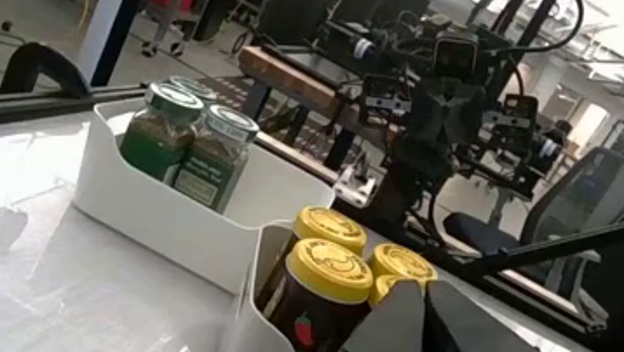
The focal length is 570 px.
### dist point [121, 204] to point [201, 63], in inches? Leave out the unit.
191.1

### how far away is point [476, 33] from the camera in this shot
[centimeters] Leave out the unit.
61.7

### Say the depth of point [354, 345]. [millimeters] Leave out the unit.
76

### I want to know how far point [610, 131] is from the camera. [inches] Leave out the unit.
160.6

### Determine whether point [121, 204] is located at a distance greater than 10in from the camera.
Yes.

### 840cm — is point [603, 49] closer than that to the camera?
Yes.

